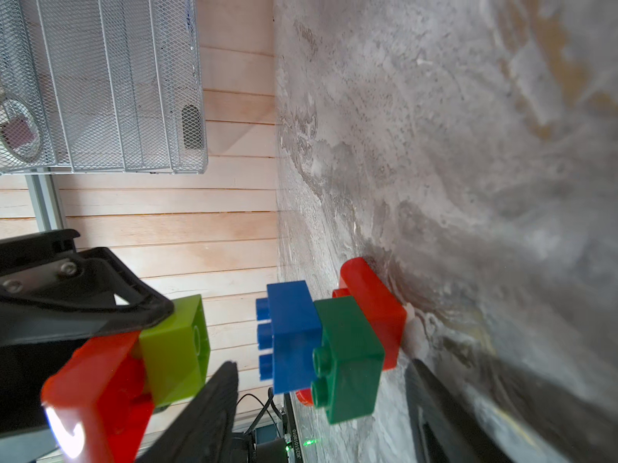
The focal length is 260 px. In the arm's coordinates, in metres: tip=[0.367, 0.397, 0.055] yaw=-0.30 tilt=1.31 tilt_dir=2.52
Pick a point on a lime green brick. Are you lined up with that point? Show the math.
Lime green brick: pixel (176, 348)
Going straight down, the gripper lands at: (325, 375)
Error right in the picture ≈ -0.018 m
Error up in the picture ≈ 0.007 m
Picture right, in the arm's axes = (cos(yaw), sin(yaw)) = (cos(-0.30), sin(-0.30)) = (0.955, -0.296)
Picture up, in the arm's axes = (-sin(yaw), cos(yaw)) = (0.296, 0.955)
Move = error right × picture right + error up × picture up = -0.018 × (0.955, -0.296) + 0.007 × (0.296, 0.955) = (-0.015, 0.012) m
Goal = tip + move = (0.367, 0.397) + (-0.015, 0.012) = (0.352, 0.409) m
Distance to move = √((-0.015)² + 0.012²) = 0.019 m
Lined up (within 0.02 m)? 0.019 < 0.02, so yes
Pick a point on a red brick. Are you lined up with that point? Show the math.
Red brick: pixel (372, 305)
Going straight down, the gripper lands at: (325, 375)
Error right in the picture ≈ -0.015 m (measured parallel to the ground, though from here the point appears right of the landing spot)
Error up in the picture ≈ 0.016 m
Picture right, in the arm's axes = (cos(yaw), sin(yaw)) = (cos(-0.30), sin(-0.30)) = (0.955, -0.296)
Picture up, in the arm's axes = (-sin(yaw), cos(yaw)) = (0.296, 0.955)
Move = error right × picture right + error up × picture up = -0.015 × (0.955, -0.296) + 0.016 × (0.296, 0.955) = (-0.010, 0.020) m
Goal = tip + move = (0.367, 0.397) + (-0.010, 0.020) = (0.357, 0.417) m
Distance to move = √((-0.010)² + 0.020²) = 0.022 m
Lined up (within 0.02 m)? 0.022 ≥ 0.02, so no
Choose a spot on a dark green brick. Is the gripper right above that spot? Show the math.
Dark green brick: pixel (348, 360)
Going straight down, the gripper lands at: (325, 375)
Error right in the picture ≈ 0.008 m
Error up in the picture ≈ 0.010 m
Picture right, in the arm's axes = (cos(yaw), sin(yaw)) = (cos(-0.30), sin(-0.30)) = (0.955, -0.296)
Picture up, in the arm's axes = (-sin(yaw), cos(yaw)) = (0.296, 0.955)
Move = error right × picture right + error up × picture up = 0.008 × (0.955, -0.296) + 0.010 × (0.296, 0.955) = (0.011, 0.007) m
Goal = tip + move = (0.367, 0.397) + (0.011, 0.007) = (0.378, 0.404) m
Distance to move = √(0.011² + 0.007²) = 0.013 m
Lined up (within 0.02 m)? 0.013 < 0.02, so yes
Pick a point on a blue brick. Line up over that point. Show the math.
Blue brick: pixel (288, 337)
Going straight down, the gripper lands at: (325, 375)
Error right in the picture ≈ -0.006 m
Error up in the picture ≈ 0.013 m
Picture right, in the arm's axes = (cos(yaw), sin(yaw)) = (cos(-0.30), sin(-0.30)) = (0.955, -0.296)
Picture up, in the arm's axes = (-sin(yaw), cos(yaw)) = (0.296, 0.955)
Move = error right × picture right + error up × picture up = -0.006 × (0.955, -0.296) + 0.013 × (0.296, 0.955) = (-0.002, 0.014) m
Goal = tip + move = (0.367, 0.397) + (-0.002, 0.014) = (0.365, 0.411) m
Distance to move = √((-0.002)² + 0.014²) = 0.014 m
Lined up to begin with (within 0.02 m)? 0.014 < 0.02, so yes
